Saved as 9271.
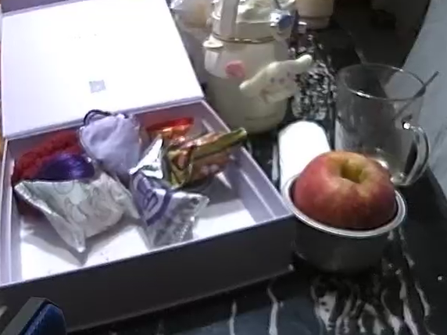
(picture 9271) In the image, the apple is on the right.
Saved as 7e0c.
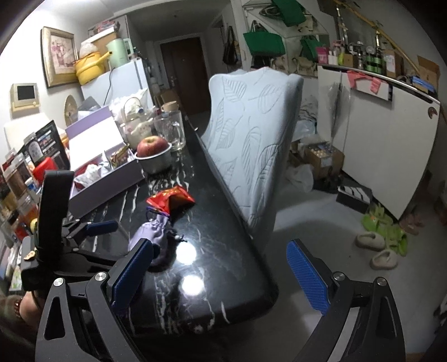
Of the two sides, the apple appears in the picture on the left.
